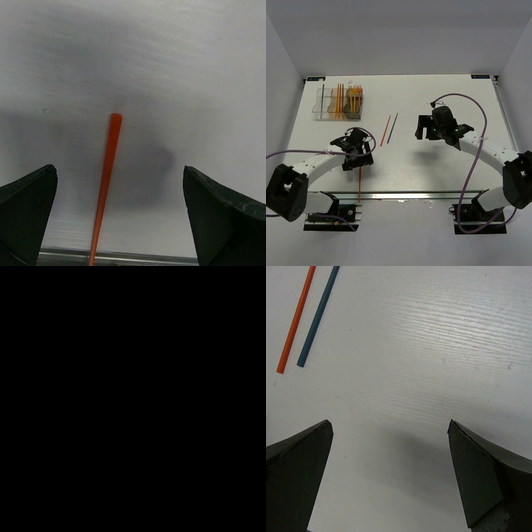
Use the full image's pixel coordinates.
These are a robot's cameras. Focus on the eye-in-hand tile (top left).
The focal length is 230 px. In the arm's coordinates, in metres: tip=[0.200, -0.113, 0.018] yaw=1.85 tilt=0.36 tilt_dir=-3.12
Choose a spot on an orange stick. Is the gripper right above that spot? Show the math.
Orange stick: pixel (106, 178)
Going straight down, the gripper lands at: (117, 158)
Gap right in the image: about -0.008 m
Gap up in the image: about -0.018 m
Image right, in the arm's axes = (cos(yaw), sin(yaw)) = (cos(1.85), sin(1.85)) = (-0.276, 0.961)
Image up, in the arm's axes = (-sin(yaw), cos(yaw)) = (-0.961, -0.276)
Move = gap right * image right + gap up * image up = -0.008 * (-0.276, 0.961) + (-0.018) * (-0.961, -0.276) = (0.020, -0.003) m
Goal = tip + move = (0.200, -0.113) + (0.020, -0.003) = (0.220, -0.116) m
Distance to move = sqrt(0.020^2 + (-0.003)^2) = 0.02022 m
Lined up (within 0.02 m)? 0.02022 >= 0.02, so no
